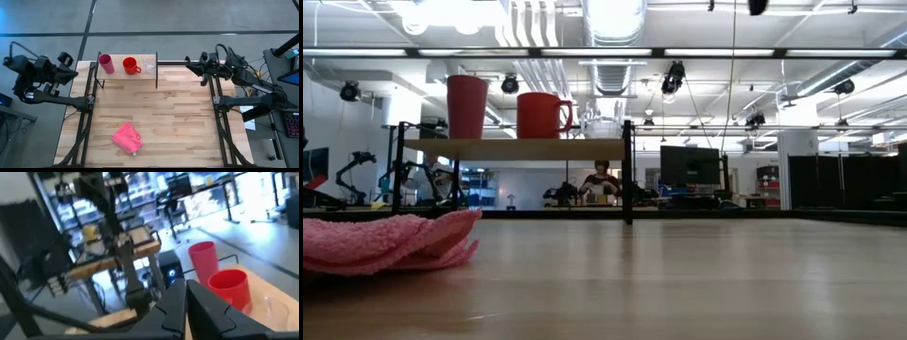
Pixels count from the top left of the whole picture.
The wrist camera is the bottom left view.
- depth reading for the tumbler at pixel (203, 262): 0.6 metres.
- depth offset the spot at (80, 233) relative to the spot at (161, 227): -2.6 metres.
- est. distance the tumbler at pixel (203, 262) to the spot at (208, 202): 4.3 metres.
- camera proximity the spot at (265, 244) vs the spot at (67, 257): The spot at (67, 257).
